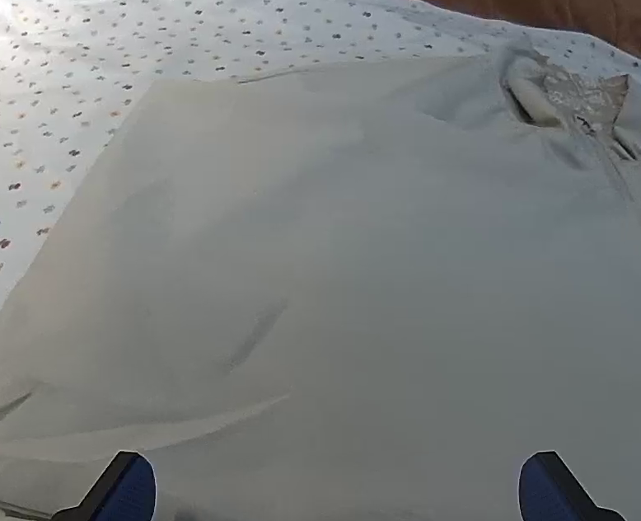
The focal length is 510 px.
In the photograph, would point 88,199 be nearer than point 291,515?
No

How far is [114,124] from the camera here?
0.312 metres

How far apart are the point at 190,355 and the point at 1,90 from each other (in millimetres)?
349

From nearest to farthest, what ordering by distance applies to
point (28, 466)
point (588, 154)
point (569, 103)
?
point (28, 466)
point (588, 154)
point (569, 103)

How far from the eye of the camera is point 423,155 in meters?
0.281

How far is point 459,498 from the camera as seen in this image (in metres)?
0.144

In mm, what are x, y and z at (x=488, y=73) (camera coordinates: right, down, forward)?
(130, -149, 363)

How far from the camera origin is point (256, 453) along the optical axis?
0.149 meters

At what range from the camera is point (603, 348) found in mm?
197

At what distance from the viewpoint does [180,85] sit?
0.328 meters

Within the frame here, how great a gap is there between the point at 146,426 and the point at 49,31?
1.520 ft

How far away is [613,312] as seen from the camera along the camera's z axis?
0.214 meters

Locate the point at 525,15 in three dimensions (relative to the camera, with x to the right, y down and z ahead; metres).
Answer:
(0.231, -0.288, 0.500)

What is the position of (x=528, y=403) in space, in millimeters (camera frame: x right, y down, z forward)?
(79, 53, 174)

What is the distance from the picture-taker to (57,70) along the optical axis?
37.4 centimetres

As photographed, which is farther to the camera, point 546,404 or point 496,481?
point 546,404

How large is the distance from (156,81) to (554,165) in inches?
10.98

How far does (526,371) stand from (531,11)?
0.485 metres

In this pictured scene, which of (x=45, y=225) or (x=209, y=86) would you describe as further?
(x=209, y=86)

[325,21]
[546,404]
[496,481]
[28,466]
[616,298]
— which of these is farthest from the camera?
[325,21]

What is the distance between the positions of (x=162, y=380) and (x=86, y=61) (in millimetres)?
344

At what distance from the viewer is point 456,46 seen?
17.22 inches

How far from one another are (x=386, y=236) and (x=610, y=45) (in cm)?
46.8
